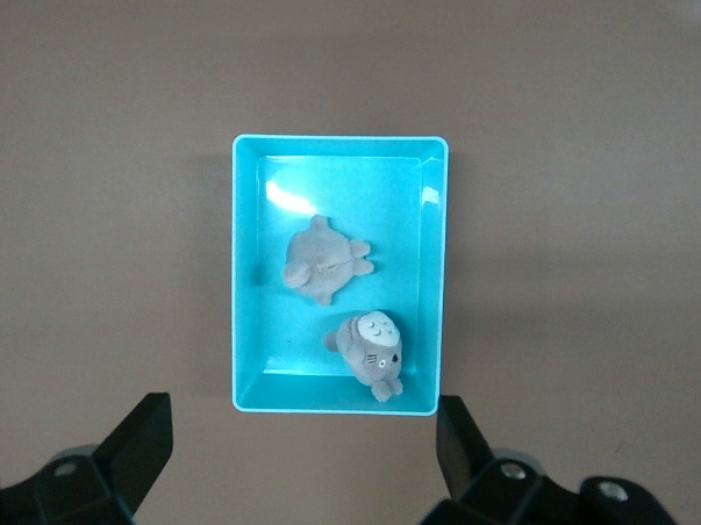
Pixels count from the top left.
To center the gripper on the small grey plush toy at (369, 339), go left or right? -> Horizontally, the small grey plush toy at (369, 339) is offset from the gripper to the right.
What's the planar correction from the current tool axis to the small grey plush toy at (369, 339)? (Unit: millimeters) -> The in-plane displacement from the gripper axis to the small grey plush toy at (369, 339) amounts to 54mm to the right and 80mm down.
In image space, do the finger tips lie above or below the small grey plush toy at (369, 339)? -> The finger tips appear below the small grey plush toy at (369, 339) in the camera image.
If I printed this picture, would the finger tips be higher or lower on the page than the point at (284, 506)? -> In the picture, the finger tips appear higher than the point at (284, 506).
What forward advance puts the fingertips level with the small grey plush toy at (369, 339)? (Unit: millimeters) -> Moving straight along its axis, the tool tip reaches the level of the small grey plush toy at (369, 339) after 382mm.
